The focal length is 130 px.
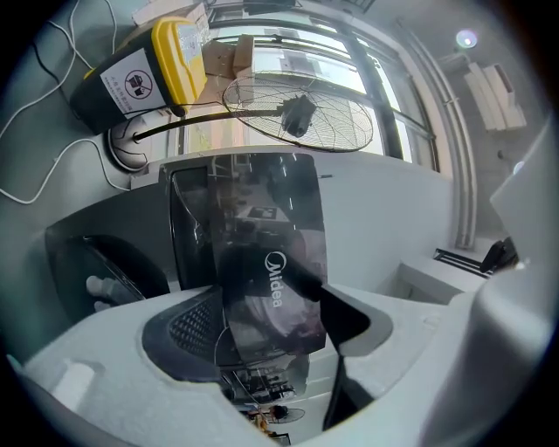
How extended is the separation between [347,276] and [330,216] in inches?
23.55

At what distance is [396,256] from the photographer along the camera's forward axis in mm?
1173

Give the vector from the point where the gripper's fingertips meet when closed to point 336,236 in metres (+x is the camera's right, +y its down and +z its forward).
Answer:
(0.470, 0.071, 0.901)

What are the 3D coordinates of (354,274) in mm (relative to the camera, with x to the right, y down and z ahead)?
(722, 509, 1093)

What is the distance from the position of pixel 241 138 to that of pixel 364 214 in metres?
1.322

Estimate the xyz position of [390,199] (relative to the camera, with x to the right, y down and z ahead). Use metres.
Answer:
(1.125, -0.212, 1.067)

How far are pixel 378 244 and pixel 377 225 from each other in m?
0.188

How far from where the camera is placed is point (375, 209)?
1043mm

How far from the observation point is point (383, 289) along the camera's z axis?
1.210 metres

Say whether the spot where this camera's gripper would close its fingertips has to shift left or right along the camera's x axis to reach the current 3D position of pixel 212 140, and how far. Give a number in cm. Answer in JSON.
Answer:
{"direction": "left", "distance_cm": 63.0}

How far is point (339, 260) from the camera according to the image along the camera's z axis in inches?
41.10

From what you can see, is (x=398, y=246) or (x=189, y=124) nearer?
(x=189, y=124)

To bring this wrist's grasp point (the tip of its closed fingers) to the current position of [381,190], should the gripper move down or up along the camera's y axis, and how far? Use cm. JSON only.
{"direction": "up", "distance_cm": 33.6}

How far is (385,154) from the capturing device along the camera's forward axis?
55.49 inches

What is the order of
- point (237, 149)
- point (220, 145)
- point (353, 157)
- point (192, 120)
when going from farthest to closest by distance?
point (220, 145), point (353, 157), point (237, 149), point (192, 120)

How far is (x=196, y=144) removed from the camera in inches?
41.69

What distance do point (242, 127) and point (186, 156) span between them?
63.3cm

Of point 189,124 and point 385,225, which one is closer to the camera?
point 189,124

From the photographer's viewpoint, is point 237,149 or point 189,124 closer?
point 189,124

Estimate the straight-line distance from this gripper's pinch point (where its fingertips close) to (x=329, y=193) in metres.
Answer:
0.971

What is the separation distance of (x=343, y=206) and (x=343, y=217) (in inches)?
3.62

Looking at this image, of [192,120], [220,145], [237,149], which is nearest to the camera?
[192,120]

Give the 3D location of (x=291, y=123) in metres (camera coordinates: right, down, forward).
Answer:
(0.076, -0.537, 0.628)

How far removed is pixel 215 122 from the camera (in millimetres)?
1052

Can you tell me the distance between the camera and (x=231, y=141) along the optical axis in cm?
110.2

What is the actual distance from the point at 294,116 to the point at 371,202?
0.950 metres

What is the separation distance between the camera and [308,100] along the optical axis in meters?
0.530
